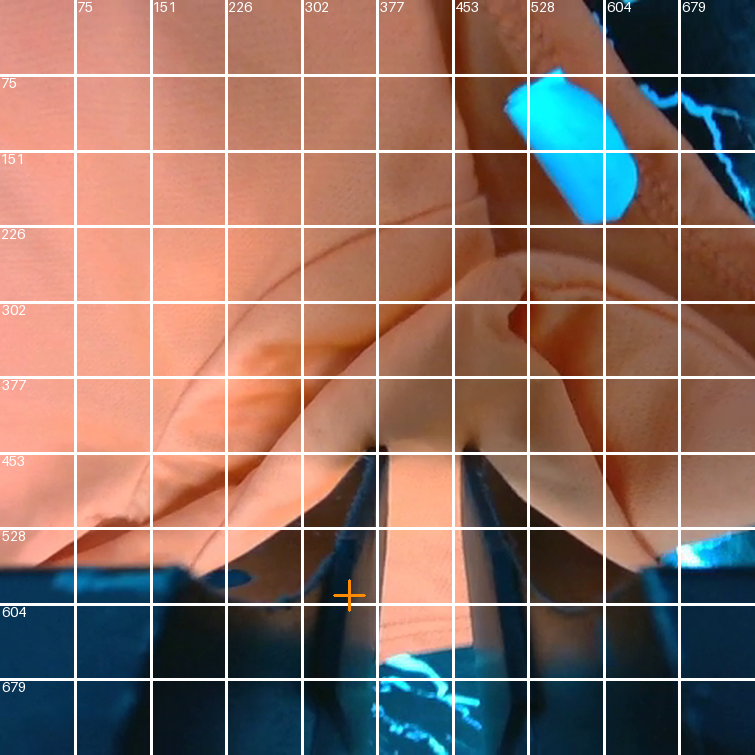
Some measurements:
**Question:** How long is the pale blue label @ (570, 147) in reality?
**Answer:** It's 27 mm long.

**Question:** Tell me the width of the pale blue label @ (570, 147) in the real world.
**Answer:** Just about 13 mm.

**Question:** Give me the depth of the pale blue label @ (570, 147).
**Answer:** The camera is 105 mm from the pale blue label @ (570, 147).

